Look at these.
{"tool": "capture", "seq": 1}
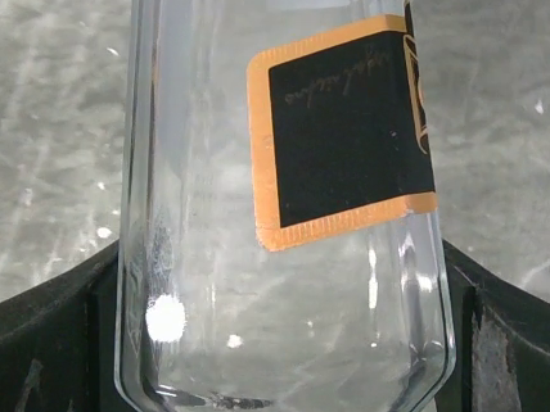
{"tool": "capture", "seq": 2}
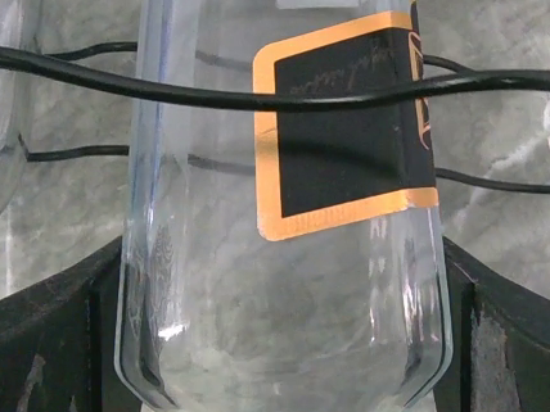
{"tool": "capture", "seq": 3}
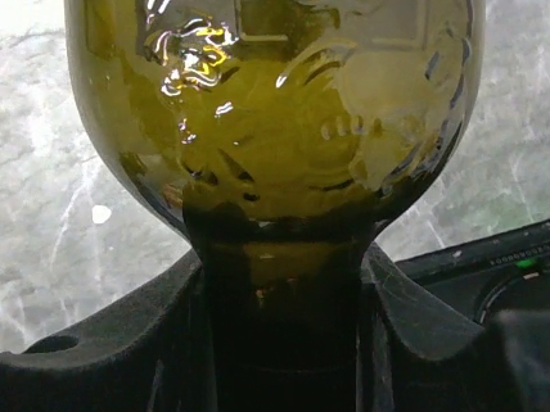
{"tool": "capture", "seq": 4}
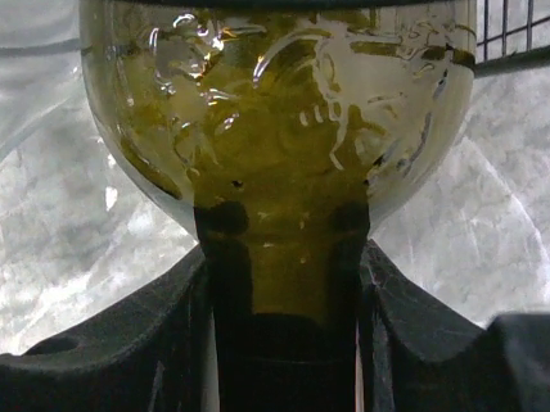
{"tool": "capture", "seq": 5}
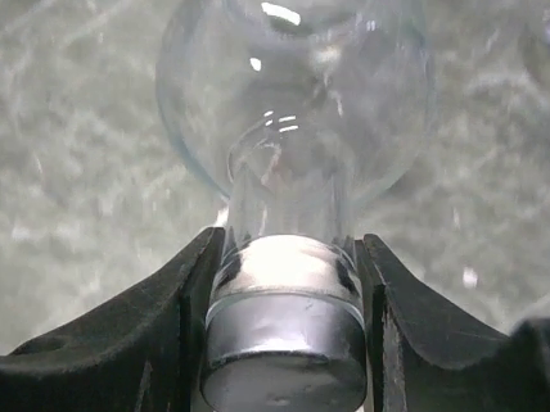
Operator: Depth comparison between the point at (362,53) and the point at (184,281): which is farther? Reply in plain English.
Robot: The point at (362,53), I'd say.
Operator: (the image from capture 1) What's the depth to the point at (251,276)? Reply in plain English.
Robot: It's roughly 106 mm from the lens.
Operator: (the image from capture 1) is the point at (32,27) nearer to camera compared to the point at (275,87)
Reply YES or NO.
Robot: NO.
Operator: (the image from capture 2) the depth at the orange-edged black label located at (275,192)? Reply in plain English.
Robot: Its depth is about 106 mm.
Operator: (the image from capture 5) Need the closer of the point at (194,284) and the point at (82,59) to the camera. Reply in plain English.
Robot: Should be the point at (194,284).
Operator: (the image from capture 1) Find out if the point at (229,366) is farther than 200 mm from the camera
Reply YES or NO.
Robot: NO.
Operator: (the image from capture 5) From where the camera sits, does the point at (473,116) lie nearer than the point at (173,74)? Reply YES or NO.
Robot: NO.
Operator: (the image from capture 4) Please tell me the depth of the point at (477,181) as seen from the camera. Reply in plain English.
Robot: Maybe 182 mm.
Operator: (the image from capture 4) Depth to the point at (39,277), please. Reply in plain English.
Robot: It's roughly 189 mm from the lens.
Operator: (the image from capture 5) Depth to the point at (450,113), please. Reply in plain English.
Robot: Its depth is about 282 mm.
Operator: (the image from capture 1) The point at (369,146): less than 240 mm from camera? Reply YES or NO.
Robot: YES.
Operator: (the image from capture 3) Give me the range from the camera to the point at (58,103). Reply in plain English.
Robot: 267 mm, roughly.
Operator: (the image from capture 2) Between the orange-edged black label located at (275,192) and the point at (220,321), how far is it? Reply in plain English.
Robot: Estimated: 26 mm.
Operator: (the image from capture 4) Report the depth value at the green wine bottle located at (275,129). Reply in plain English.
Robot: Close to 97 mm.
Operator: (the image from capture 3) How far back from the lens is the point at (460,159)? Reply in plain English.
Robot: The depth is 265 mm.
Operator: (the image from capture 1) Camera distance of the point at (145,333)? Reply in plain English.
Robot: 109 mm.
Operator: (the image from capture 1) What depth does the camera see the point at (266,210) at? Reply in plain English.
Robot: It's 107 mm away.
